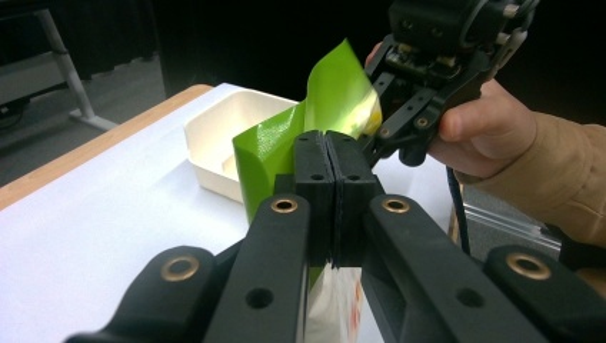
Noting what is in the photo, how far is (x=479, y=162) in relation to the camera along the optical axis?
0.255 m

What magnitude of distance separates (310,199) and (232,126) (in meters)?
0.406

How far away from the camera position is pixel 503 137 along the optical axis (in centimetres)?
21.3

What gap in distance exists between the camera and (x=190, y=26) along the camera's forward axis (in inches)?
51.32

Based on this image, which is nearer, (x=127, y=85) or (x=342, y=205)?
(x=342, y=205)

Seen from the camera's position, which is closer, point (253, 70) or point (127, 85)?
point (253, 70)

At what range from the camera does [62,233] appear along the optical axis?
14.10 inches

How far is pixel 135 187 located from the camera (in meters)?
0.423

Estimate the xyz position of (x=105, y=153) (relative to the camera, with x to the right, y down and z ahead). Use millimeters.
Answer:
(-307, -28, 477)

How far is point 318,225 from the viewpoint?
86mm

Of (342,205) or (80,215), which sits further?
(80,215)

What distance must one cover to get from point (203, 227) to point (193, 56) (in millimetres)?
1221

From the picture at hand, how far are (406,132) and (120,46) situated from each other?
2.599 m

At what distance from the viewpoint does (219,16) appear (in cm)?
121.8

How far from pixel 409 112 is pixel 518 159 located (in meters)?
0.119

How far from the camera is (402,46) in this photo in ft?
0.661

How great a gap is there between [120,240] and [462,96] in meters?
0.372

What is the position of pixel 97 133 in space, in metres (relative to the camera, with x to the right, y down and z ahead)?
(-1.105, -0.206, 1.658)

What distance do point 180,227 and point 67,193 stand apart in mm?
171

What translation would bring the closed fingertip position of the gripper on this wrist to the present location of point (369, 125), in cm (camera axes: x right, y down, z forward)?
(3.2, -2.1, 6.3)

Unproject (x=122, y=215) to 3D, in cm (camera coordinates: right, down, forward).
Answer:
(-22.5, 5.4, 38.4)

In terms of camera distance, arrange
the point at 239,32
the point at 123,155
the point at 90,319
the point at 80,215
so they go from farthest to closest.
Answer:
the point at 239,32 > the point at 123,155 > the point at 80,215 > the point at 90,319

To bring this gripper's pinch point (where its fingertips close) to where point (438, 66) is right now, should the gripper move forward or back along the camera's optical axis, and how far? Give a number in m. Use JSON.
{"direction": "forward", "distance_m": 0.081}

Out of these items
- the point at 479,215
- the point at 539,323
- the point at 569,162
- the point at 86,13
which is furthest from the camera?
the point at 86,13

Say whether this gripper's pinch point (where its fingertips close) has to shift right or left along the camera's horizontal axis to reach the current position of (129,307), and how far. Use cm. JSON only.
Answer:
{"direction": "left", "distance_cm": 3.4}

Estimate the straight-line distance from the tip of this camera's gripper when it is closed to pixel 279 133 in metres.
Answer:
0.026

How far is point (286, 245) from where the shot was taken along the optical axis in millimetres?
64
